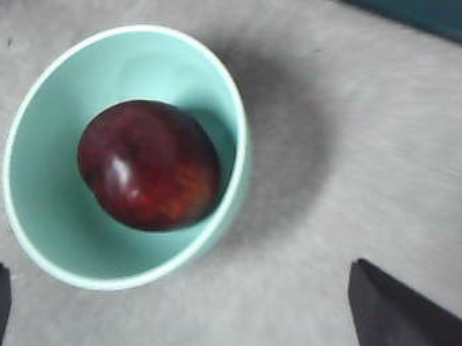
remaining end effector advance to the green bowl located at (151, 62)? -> Approximately 18.6 cm
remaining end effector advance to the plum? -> Approximately 13.5 cm
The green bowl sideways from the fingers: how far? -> 1.4 cm to the left
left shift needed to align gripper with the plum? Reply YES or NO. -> YES
